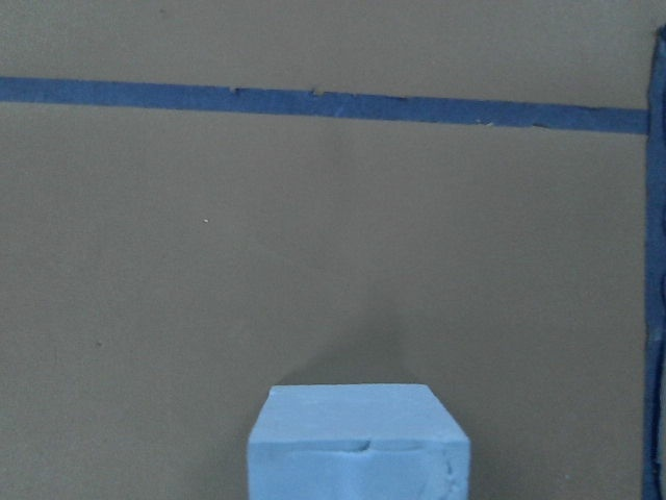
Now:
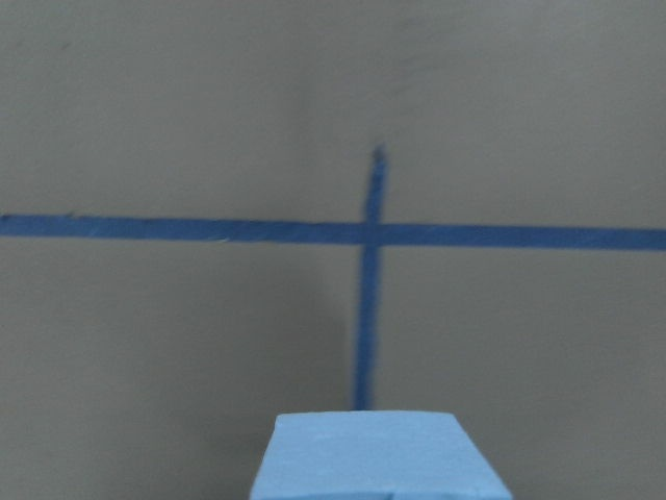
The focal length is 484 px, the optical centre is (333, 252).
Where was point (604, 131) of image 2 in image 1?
out of view
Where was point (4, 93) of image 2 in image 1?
out of view
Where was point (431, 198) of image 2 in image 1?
out of view
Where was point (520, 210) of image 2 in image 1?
out of view
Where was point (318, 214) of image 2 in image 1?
[597, 97]
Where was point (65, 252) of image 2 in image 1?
[306, 133]
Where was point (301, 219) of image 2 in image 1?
[576, 103]
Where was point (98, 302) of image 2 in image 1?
[342, 190]
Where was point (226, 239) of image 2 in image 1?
[490, 122]
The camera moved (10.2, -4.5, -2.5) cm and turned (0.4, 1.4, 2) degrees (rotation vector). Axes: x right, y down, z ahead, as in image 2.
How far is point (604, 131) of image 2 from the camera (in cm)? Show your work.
Same point in image 1: out of view, so can't triangulate
Depth ≈ 21.6 cm
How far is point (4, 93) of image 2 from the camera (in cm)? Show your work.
Same point in image 1: out of view, so can't triangulate
Depth ≈ 21.4 cm
